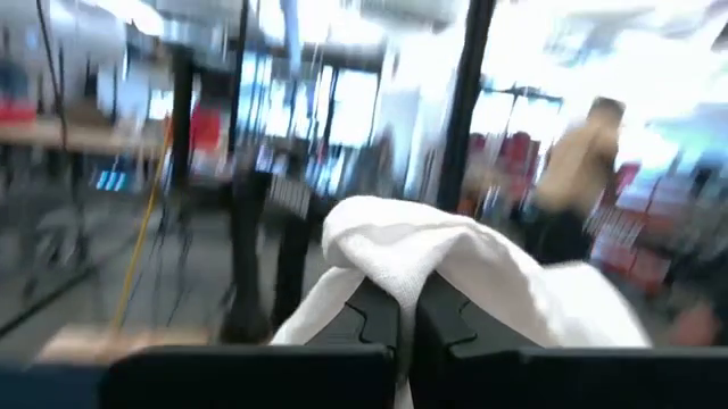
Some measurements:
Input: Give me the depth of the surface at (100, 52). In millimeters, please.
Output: Approximately 2657 millimeters.
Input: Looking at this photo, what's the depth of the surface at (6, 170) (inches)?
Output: Approximately 89.6 inches.
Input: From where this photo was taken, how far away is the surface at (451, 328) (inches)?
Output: Close to 2.5 inches.
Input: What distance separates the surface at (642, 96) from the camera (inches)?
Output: I'd estimate 121.0 inches.
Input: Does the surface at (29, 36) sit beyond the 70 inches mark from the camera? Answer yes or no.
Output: yes
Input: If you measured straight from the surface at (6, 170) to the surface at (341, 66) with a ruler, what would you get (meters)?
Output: 2.402 meters or so.
